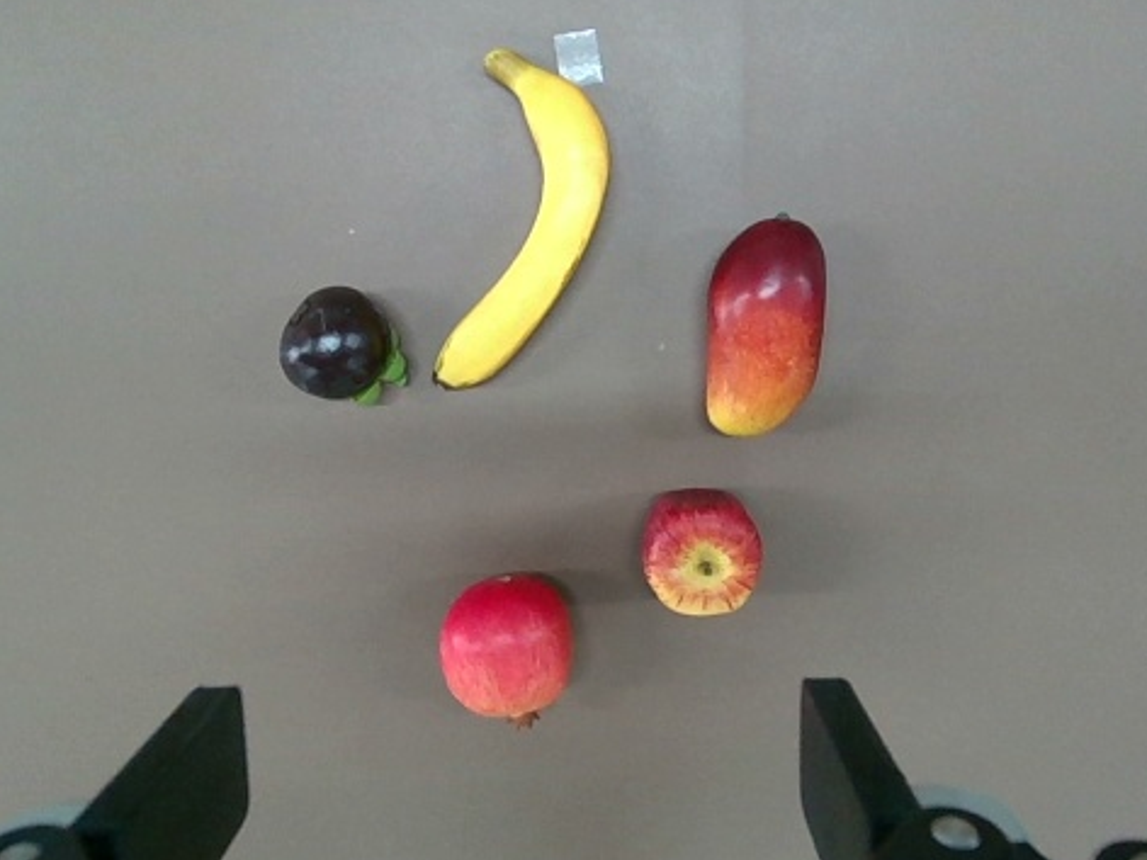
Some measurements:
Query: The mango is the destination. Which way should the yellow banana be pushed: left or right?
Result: Right.
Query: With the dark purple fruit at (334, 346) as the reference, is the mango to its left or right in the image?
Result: Right.
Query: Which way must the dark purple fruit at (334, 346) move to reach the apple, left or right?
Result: Right.
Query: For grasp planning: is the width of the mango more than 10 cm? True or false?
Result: False.
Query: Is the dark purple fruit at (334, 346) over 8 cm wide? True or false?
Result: False.
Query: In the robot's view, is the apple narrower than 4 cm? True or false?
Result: False.
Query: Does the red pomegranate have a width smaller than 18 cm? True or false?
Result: True.
